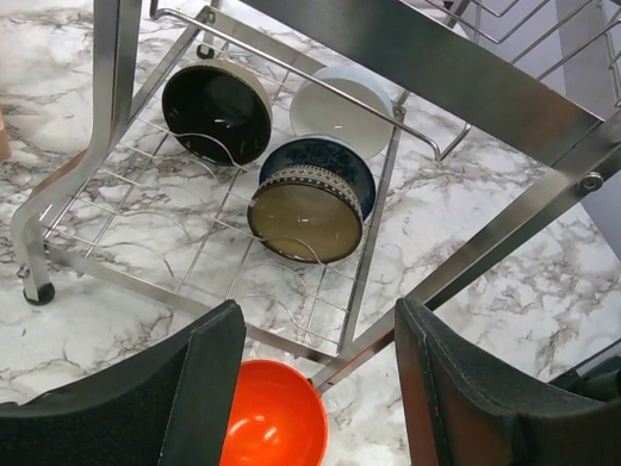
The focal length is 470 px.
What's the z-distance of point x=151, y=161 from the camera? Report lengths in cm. about 53.3 centimetres
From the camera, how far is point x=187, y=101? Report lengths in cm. about 48.8 centimetres
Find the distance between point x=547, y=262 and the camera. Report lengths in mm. about 680 millimetres
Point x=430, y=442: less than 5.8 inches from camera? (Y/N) Y
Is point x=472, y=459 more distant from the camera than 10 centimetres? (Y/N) N
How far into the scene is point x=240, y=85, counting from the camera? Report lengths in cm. about 47.0 centimetres
